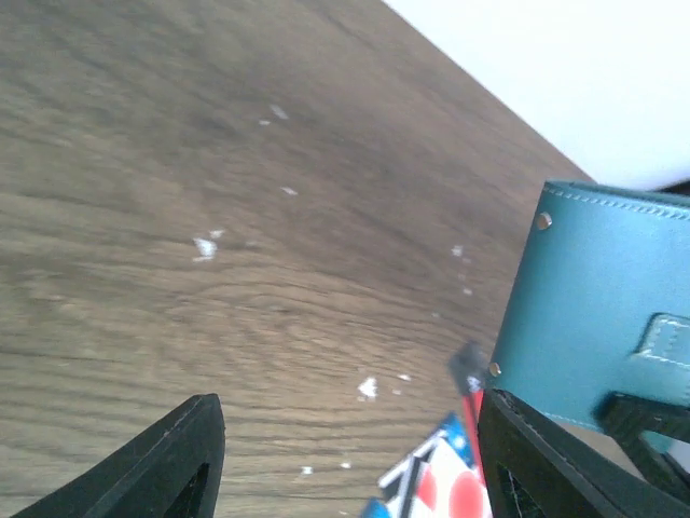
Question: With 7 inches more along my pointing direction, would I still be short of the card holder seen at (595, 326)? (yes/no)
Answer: no

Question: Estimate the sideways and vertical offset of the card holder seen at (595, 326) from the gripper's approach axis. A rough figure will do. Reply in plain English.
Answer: Move the gripper 4 inches to the right and 1 inch down.

